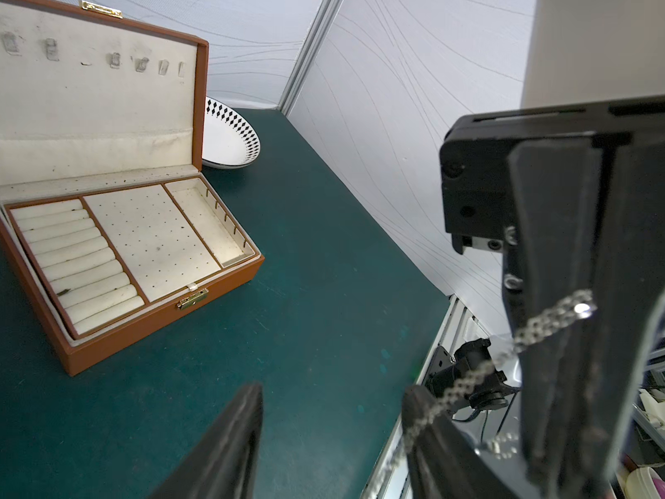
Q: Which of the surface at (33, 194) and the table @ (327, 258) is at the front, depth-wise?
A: the surface at (33, 194)
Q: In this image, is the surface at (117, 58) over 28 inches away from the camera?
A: no
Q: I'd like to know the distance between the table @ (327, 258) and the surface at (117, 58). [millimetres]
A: 415 millimetres
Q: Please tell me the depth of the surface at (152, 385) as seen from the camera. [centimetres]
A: 30.9 centimetres
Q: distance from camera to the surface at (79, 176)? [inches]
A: 13.2 inches
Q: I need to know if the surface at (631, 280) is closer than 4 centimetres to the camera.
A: no
